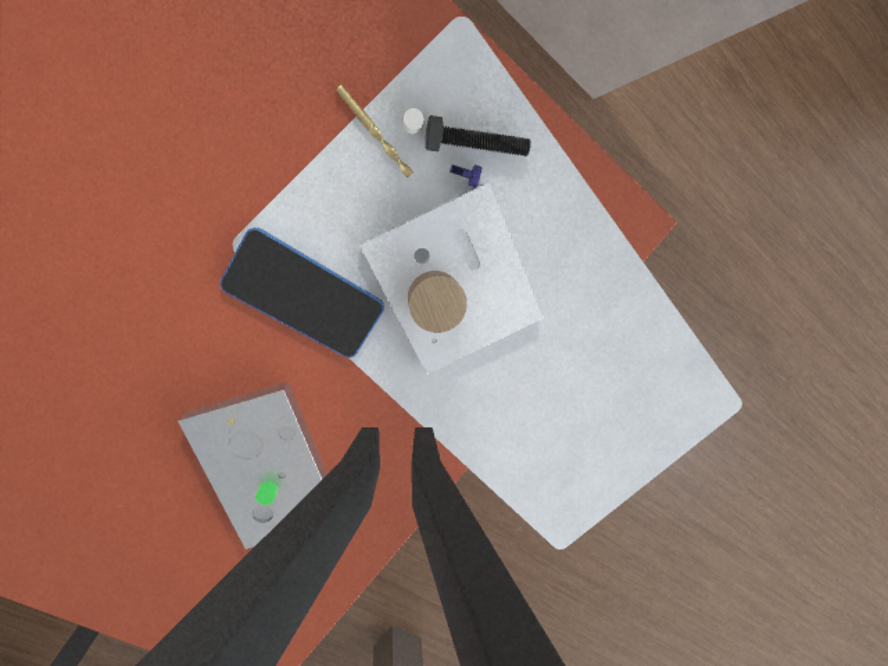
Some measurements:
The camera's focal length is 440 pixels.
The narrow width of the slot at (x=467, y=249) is 1.1 centimetres.
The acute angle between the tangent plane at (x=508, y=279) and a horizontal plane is 0°.
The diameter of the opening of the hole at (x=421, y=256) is 1.5 centimetres.
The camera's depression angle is 71°.
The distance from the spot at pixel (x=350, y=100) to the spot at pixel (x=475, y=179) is 12.6 centimetres.
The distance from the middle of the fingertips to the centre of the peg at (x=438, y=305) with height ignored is 5.2 centimetres.
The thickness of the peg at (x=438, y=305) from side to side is 5.3 centimetres.
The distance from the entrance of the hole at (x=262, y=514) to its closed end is 0.5 centimetres.
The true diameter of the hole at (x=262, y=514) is 2.2 centimetres.
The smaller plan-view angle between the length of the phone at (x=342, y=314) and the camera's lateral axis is 33°.
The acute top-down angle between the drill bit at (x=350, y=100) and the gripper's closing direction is 49°.
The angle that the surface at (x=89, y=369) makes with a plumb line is 90°.
